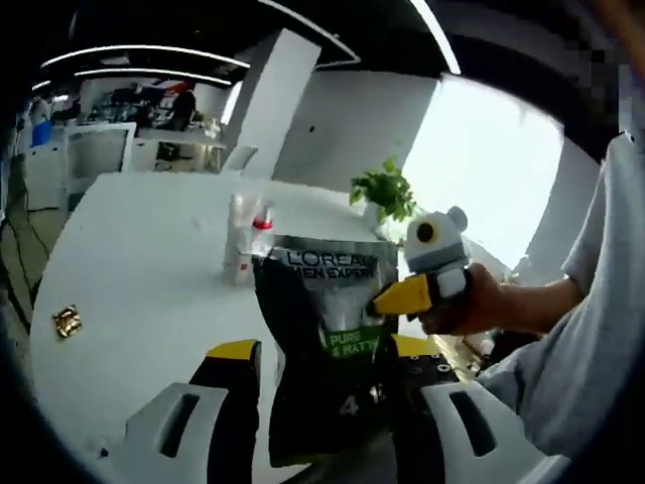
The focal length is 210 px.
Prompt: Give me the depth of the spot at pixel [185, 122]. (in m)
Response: Roughly 2.82 m from the viewpoint.

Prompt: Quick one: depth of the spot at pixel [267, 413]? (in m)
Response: Estimated at 0.21 m.

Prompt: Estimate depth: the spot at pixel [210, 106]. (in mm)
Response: The depth is 4226 mm.

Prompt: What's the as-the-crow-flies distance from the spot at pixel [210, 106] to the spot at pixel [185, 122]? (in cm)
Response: Around 207 cm.

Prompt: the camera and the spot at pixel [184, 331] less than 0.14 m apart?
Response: no

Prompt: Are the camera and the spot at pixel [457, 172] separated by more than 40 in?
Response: yes

